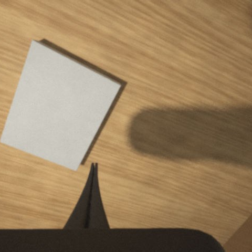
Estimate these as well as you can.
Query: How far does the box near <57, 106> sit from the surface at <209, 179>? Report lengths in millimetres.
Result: 331 millimetres
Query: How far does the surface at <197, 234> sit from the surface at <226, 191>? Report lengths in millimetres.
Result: 376 millimetres
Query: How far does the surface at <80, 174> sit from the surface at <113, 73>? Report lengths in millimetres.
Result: 199 millimetres
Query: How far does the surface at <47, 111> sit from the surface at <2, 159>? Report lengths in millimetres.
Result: 146 millimetres
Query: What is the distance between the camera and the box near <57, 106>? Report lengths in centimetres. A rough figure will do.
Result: 26 centimetres
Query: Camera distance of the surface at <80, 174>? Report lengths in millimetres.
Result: 344 millimetres
